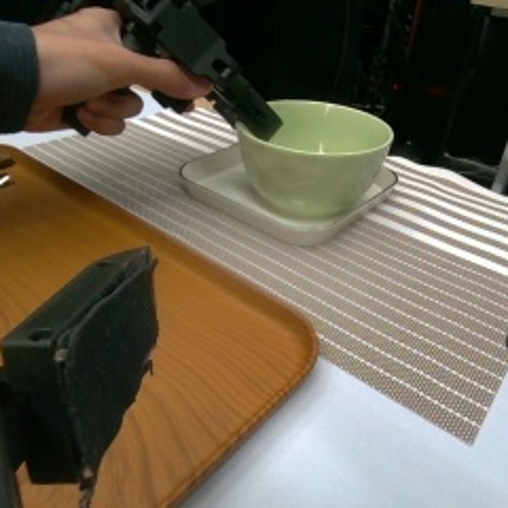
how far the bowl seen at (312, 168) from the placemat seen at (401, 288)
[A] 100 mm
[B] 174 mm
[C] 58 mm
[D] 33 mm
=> A
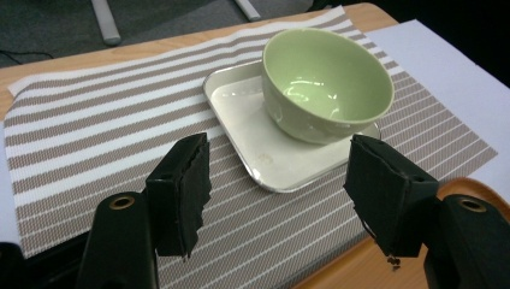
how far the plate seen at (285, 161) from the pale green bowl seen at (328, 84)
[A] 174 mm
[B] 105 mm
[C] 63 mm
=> B
